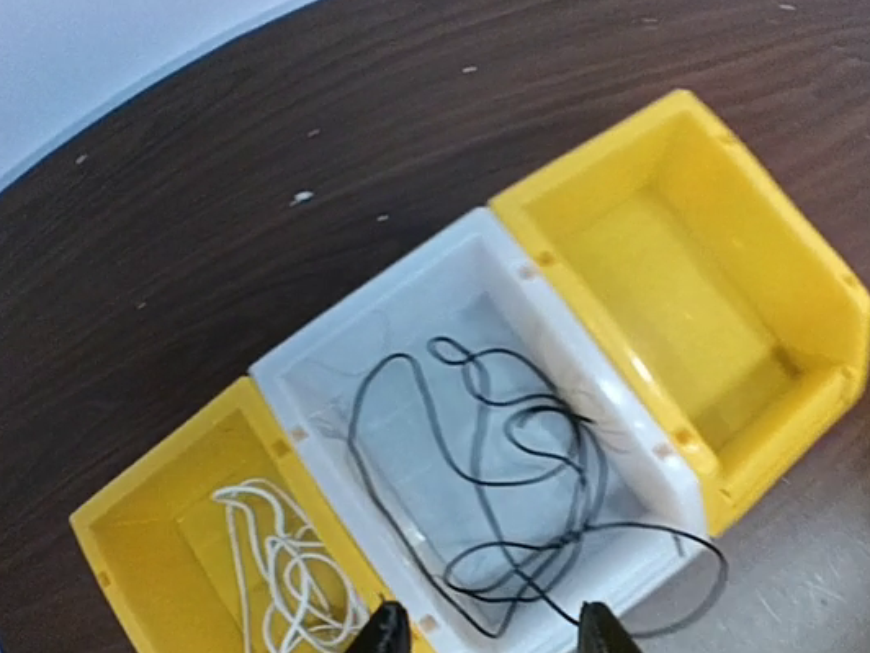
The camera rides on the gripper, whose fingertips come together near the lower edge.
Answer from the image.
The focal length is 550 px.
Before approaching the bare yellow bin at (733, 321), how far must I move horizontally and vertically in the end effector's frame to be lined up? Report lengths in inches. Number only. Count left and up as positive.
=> [-5.3, -0.9]
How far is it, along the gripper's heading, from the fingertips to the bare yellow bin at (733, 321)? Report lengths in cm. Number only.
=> 20.7
